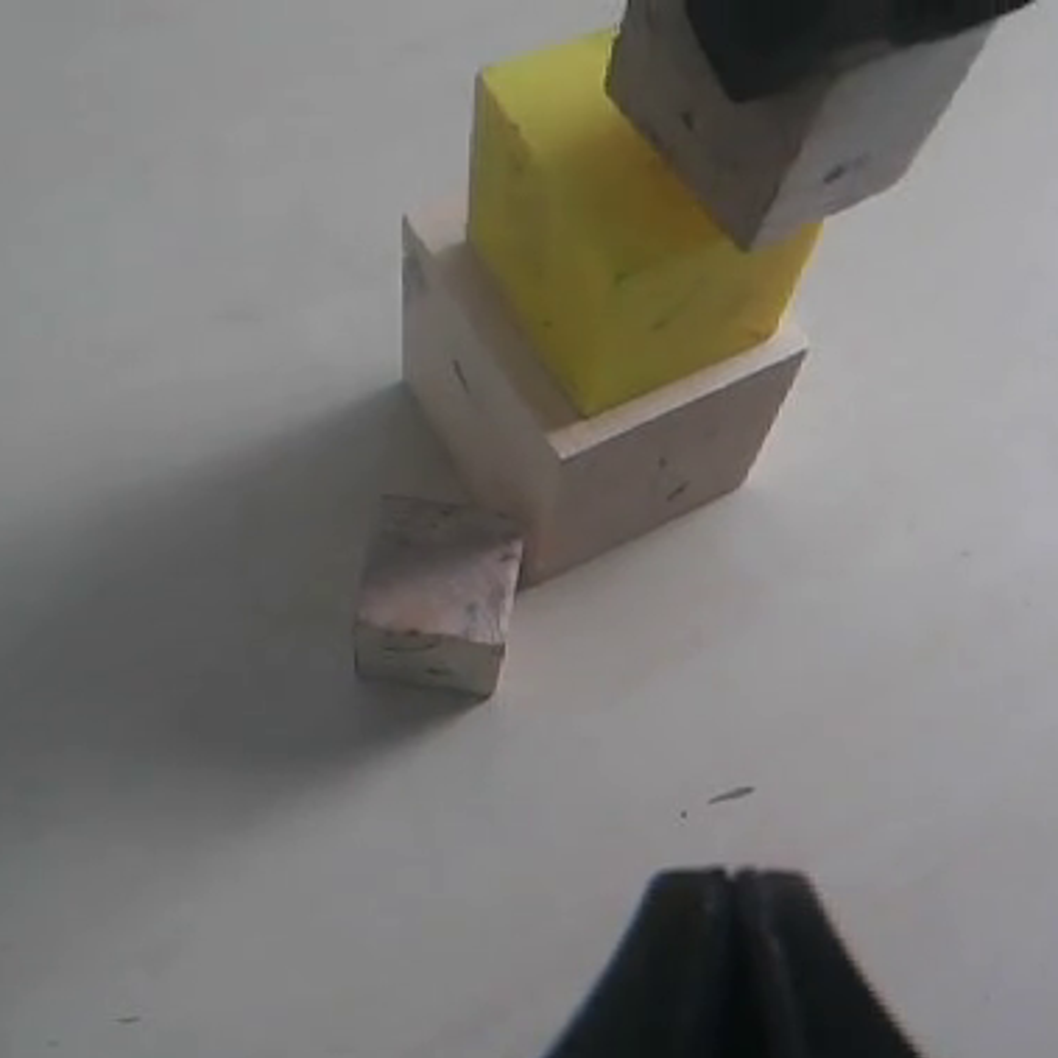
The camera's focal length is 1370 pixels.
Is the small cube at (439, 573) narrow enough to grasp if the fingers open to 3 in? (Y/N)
Y

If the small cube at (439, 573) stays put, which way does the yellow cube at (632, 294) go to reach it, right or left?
left

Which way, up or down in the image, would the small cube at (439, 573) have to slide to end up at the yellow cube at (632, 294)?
up

